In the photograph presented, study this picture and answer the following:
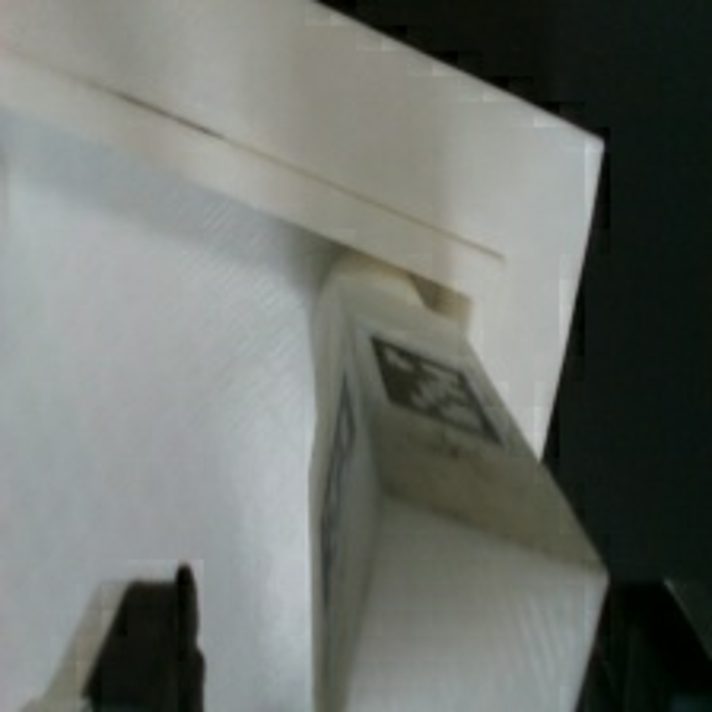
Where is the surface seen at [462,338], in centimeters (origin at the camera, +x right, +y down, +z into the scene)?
(2.3, -0.2, 11.6)

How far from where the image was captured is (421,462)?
6.2 cm

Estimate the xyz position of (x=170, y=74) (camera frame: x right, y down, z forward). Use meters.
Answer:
(-0.040, -0.032, 0.106)

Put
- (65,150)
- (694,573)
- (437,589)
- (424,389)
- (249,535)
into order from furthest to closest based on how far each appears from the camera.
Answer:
(694,573), (249,535), (65,150), (424,389), (437,589)

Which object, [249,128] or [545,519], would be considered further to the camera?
[249,128]

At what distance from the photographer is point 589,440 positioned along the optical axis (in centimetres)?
16.9

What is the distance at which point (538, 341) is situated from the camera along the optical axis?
0.128 meters

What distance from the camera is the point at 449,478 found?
0.216 ft

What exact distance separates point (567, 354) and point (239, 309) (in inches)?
4.06

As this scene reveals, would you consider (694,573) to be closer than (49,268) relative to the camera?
No

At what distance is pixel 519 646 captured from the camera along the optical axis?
2.47 inches

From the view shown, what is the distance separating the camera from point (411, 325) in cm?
9.6

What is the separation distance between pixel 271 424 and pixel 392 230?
0.187ft

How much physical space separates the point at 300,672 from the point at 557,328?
105 millimetres

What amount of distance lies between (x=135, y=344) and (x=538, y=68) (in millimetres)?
123

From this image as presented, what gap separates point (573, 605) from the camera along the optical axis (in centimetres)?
6.2

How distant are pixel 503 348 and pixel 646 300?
0.067m

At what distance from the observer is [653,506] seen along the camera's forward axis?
0.178 meters

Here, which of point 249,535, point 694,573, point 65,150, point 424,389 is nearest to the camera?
point 424,389

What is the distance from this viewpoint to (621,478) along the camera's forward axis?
174 mm

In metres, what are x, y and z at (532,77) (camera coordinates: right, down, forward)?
(0.049, -0.044, 0.144)

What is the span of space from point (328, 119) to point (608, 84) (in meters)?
0.089

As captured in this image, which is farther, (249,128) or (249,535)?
(249,535)
